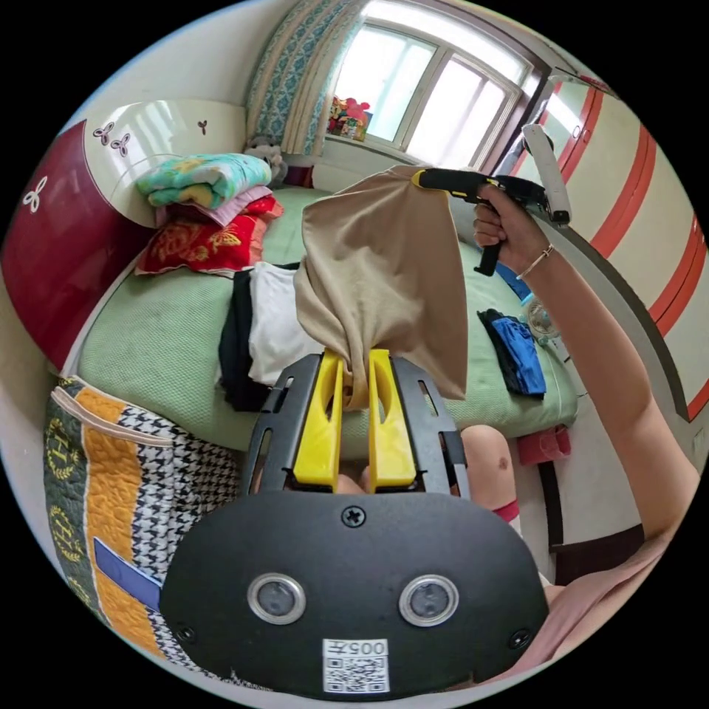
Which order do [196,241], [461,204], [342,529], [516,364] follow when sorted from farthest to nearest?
[461,204] → [516,364] → [196,241] → [342,529]

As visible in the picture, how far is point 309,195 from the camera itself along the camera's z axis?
3.628 feet

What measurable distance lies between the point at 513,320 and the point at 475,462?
2.356 feet

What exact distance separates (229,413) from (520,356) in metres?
0.885

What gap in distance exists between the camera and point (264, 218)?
0.644 m

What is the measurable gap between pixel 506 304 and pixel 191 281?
149.1cm

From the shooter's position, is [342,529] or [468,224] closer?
[342,529]

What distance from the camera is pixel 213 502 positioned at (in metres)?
0.369

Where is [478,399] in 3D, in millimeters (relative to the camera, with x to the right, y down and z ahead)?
(346, 118, 541)

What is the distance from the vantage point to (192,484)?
11.75 inches

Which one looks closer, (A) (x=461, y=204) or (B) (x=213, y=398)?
(B) (x=213, y=398)

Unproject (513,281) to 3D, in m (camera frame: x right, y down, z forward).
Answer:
(1.188, -0.596, 1.272)

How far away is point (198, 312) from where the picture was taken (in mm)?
418

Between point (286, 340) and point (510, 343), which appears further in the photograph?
point (510, 343)

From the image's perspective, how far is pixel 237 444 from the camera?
34.6cm

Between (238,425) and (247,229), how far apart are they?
622mm

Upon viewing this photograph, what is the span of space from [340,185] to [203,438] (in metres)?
1.718

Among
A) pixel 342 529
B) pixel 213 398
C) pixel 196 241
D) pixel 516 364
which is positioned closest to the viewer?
pixel 342 529

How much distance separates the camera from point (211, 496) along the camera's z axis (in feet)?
1.207

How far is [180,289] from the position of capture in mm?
433

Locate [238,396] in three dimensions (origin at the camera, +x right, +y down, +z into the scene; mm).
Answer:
(-193, 60, 297)

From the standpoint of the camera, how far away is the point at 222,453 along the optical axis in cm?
42.1

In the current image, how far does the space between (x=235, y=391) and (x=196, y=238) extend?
53.8 centimetres
